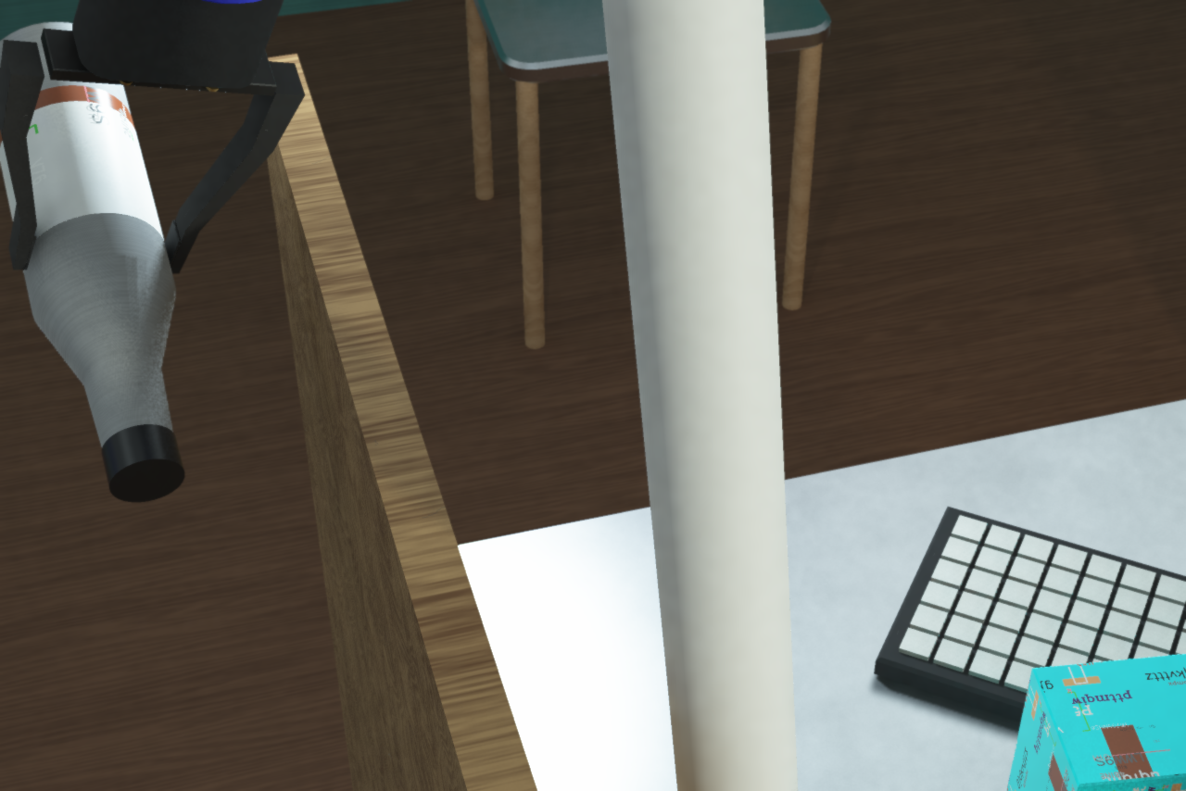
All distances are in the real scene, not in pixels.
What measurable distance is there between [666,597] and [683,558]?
22 millimetres

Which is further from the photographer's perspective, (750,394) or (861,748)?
(861,748)

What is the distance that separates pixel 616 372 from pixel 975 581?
1.650 meters

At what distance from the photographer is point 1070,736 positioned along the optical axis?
74.2 cm

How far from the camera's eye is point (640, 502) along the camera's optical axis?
2495mm

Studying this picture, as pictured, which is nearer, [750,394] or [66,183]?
[750,394]

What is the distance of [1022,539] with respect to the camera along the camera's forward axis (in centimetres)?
108.9

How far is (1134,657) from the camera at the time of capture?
40.03 inches

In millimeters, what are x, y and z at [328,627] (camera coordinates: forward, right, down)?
(2331, -318, 279)

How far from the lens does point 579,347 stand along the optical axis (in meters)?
2.738

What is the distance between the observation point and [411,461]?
681mm

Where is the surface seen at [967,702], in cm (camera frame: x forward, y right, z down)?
(101.1, 19.5, 16.0)

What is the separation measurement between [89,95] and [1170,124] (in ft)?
8.591

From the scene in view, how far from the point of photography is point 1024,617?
3.413ft

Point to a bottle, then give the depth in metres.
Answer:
(102,272), 0.795 metres

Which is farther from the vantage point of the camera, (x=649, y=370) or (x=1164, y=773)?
(x=1164, y=773)

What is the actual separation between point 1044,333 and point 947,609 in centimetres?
178.1

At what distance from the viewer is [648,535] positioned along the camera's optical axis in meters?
1.113
